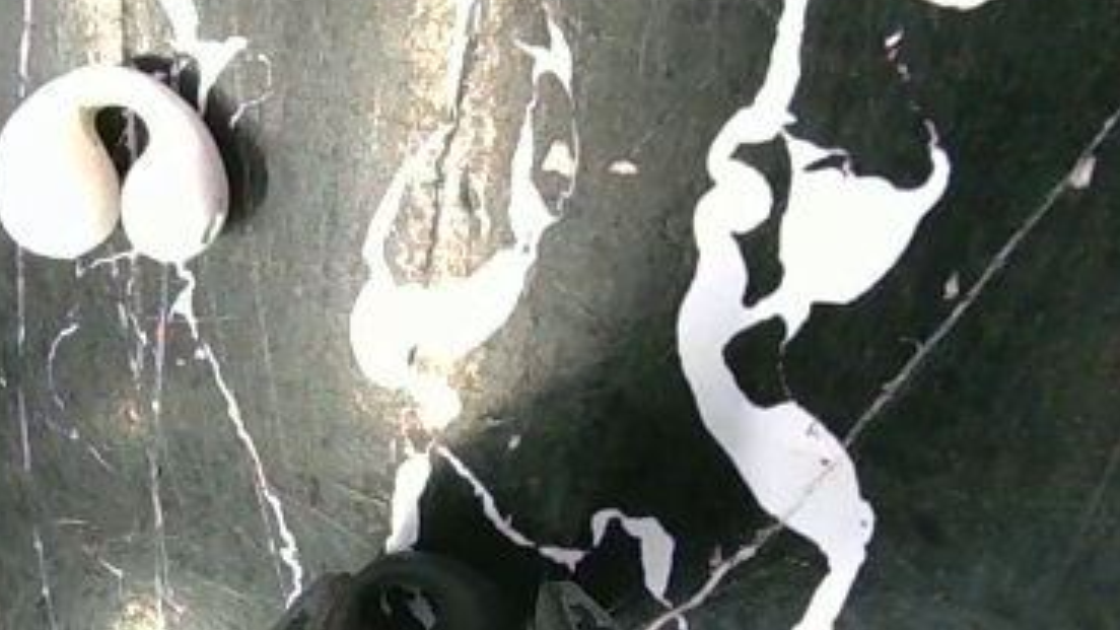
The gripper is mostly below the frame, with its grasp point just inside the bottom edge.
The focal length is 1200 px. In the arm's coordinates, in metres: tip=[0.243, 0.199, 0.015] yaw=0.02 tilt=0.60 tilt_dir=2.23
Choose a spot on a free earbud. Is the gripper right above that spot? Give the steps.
Free earbud: pixel (59, 196)
Where the gripper would land: (453, 596)
Offset right in the image ≈ -0.046 m
Offset up in the image ≈ 0.050 m
Image right, in the arm's axes = (cos(yaw), sin(yaw)) = (cos(0.02), sin(0.02)) = (1.000, 0.020)
Image up, in the arm's axes = (-sin(yaw), cos(yaw)) = (-0.020, 1.000)
Move = offset right * image right + offset up * image up = -0.046 * (1.000, 0.020) + 0.050 * (-0.020, 1.000) = (-0.047, 0.049) m
Target = tip + move = (0.243, 0.199) + (-0.047, 0.049) = (0.196, 0.248) m
Distance to move = sqrt((-0.047)^2 + 0.049^2) = 0.068 m
Lined up (within 0.02 m)? 0.068 >= 0.02, so no
